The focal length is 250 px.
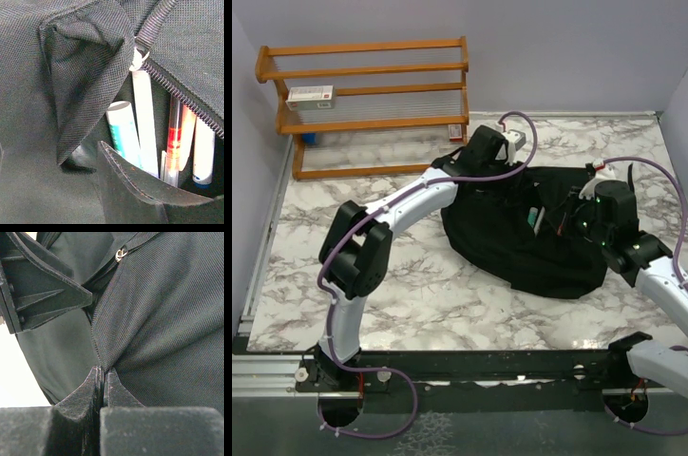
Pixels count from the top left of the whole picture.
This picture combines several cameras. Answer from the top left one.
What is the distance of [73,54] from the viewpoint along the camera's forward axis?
154mm

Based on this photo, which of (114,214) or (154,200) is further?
(114,214)

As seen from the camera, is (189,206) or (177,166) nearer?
(189,206)

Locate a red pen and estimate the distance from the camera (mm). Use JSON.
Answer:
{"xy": [173, 139], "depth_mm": 214}

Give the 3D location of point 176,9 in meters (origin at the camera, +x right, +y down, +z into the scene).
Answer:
(0.033, -0.055, 0.145)

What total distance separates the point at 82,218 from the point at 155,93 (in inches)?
4.92

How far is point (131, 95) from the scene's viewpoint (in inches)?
7.78

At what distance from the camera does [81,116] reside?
0.499 ft

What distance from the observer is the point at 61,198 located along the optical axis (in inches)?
8.33

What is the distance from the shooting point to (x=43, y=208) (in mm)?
205

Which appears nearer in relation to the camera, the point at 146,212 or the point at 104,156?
the point at 146,212

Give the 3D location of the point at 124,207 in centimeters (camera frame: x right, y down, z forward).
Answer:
(0.4, 3.2, 8.6)

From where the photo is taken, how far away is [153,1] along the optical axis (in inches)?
5.81

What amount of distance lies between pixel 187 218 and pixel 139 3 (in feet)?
0.413

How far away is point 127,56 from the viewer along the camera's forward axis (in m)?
0.136

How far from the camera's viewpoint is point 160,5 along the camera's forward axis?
0.142 meters

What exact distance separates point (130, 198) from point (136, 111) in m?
0.122

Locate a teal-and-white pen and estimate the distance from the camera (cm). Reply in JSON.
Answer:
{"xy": [123, 133], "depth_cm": 19.3}

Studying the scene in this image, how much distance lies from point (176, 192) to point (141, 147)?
123mm
